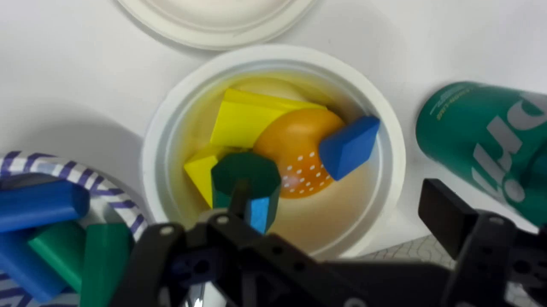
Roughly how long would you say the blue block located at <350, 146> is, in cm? 3.9 cm
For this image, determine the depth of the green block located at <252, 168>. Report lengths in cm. 17.9 cm
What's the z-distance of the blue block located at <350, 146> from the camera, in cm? 18.0 cm
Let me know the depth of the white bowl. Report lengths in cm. 21.9 cm
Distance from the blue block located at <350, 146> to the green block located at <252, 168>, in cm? 5.8 cm
